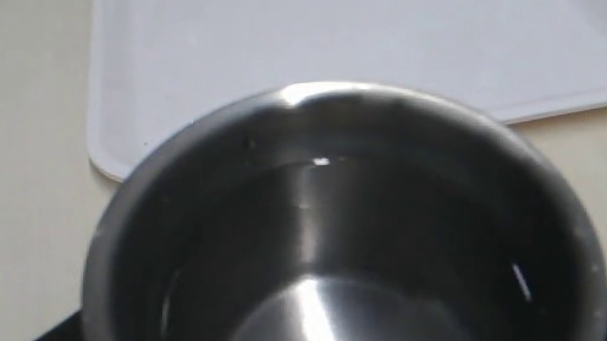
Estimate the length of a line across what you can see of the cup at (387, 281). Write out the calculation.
True span: about 7.1 cm
Edges: (83, 281), (606, 281)
Span in pixels = 606 - 83 = 523 px
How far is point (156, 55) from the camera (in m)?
0.298
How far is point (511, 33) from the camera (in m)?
0.312
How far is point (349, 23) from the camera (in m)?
0.318
